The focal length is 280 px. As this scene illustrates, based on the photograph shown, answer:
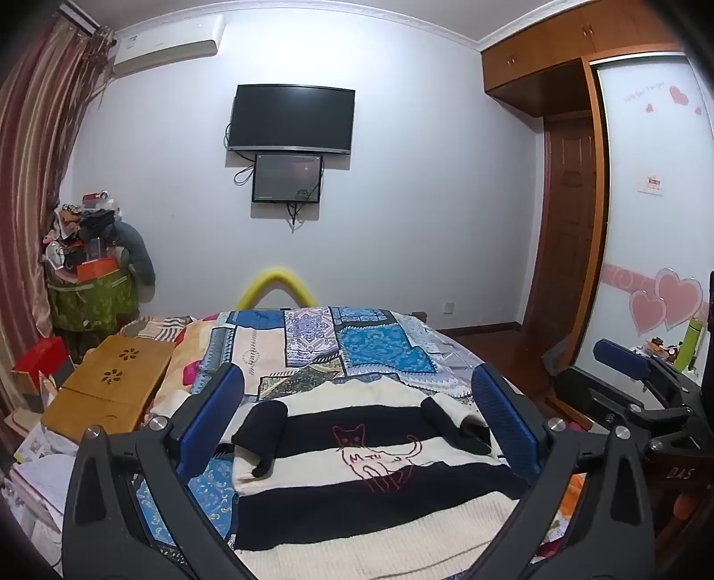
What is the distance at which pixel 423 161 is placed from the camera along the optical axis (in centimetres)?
169.8

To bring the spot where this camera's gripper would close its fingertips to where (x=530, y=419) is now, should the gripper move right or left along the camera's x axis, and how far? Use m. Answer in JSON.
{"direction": "right", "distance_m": 0.057}

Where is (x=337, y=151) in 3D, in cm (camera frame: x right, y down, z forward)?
(-12.2, -81.0, 149.2)

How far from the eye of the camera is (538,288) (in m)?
2.074

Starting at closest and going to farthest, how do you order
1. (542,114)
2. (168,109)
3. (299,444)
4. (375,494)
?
(375,494), (299,444), (168,109), (542,114)

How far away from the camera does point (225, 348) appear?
2.486 ft

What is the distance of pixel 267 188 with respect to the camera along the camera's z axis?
1446 millimetres

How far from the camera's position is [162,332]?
88.9cm

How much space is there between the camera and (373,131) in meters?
1.563

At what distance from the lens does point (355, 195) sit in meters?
1.661

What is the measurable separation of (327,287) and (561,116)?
247.3cm

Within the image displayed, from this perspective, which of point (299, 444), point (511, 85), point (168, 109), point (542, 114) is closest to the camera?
point (299, 444)

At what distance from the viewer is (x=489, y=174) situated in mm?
1846

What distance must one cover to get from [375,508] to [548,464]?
0.928 feet

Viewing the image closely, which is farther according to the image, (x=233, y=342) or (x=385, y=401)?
(x=233, y=342)

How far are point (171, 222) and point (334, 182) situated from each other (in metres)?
1.075

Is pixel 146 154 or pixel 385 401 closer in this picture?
pixel 385 401

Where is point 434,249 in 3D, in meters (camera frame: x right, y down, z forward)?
(0.550, -0.272, 1.907)

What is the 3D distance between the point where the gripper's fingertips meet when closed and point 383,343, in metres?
0.758

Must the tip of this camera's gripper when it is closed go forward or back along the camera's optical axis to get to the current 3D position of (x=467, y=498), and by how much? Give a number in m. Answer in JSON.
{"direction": "forward", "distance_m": 0.114}

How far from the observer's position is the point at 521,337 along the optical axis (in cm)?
216.2

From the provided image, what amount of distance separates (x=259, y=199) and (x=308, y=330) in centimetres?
94.7

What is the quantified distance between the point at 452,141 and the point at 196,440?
210.5 centimetres

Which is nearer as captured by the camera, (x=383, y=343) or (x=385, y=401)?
(x=385, y=401)

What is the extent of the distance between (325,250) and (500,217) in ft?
4.689

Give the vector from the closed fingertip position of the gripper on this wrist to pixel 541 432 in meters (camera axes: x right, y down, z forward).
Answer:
(0.057, 0.010, -0.069)

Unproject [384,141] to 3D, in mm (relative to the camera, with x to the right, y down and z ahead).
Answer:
(173, -948, 1597)
